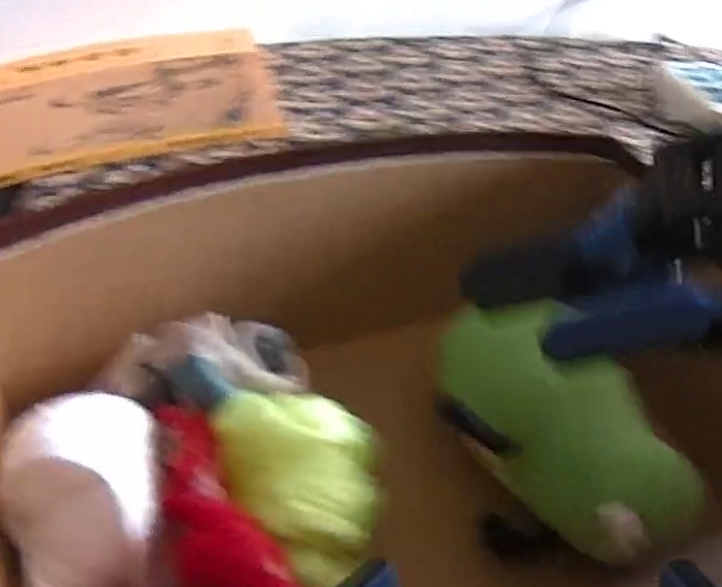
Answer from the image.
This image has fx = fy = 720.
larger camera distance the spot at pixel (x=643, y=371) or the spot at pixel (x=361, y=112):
The spot at pixel (x=361, y=112).
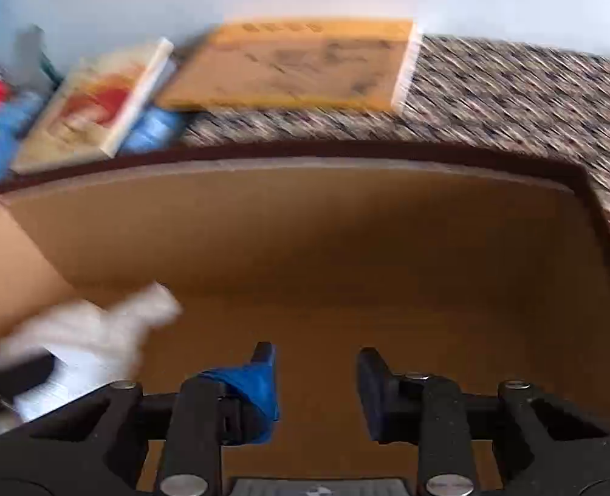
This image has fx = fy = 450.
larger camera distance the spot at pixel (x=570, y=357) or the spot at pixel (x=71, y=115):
The spot at pixel (x=71, y=115).
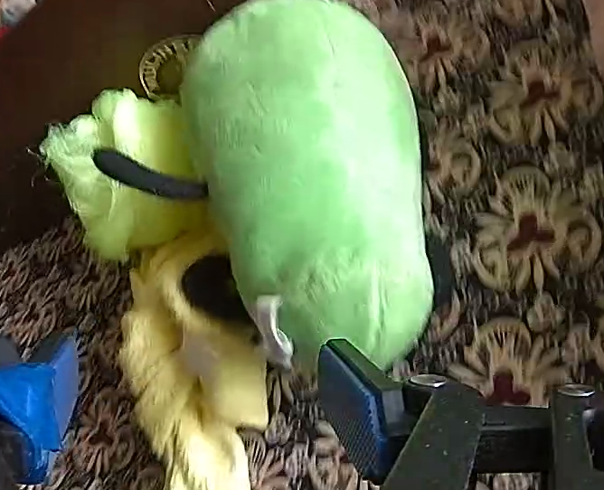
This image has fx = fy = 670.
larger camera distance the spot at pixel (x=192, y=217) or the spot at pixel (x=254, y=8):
The spot at pixel (x=192, y=217).
